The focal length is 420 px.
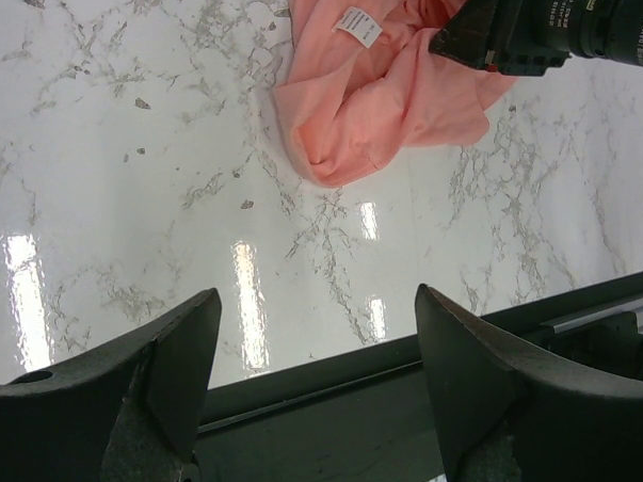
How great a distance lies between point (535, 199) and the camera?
19.63 inches

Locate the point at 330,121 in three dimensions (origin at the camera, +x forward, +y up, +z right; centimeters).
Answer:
(34.0, 9.7, 0.7)

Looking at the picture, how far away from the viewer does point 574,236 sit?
1.751 feet

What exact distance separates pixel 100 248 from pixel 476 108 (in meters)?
0.379

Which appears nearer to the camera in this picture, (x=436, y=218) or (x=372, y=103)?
(x=372, y=103)

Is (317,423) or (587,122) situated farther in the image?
(587,122)

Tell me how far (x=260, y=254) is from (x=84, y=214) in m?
0.129

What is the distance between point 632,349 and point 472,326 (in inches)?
20.28

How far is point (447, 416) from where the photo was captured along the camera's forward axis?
0.111 m

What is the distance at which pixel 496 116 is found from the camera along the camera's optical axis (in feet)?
1.534

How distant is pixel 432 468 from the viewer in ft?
1.359

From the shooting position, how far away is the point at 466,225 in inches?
17.51

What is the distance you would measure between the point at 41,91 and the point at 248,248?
17.5 cm

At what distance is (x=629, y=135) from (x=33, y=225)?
723mm

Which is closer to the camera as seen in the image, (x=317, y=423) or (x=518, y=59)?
(x=518, y=59)

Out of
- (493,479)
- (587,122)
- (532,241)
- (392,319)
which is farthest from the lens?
(587,122)

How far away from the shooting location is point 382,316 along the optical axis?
394mm

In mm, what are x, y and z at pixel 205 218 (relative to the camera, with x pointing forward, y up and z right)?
(318, 17, -89)

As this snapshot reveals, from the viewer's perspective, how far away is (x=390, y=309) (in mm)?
399

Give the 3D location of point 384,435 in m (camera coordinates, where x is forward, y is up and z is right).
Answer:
(0.389, -0.183, 0.059)

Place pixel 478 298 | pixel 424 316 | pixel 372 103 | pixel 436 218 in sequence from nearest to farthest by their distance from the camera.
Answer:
pixel 424 316, pixel 372 103, pixel 436 218, pixel 478 298

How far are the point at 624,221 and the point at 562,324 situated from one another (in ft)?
0.642

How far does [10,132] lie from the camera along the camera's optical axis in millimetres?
262
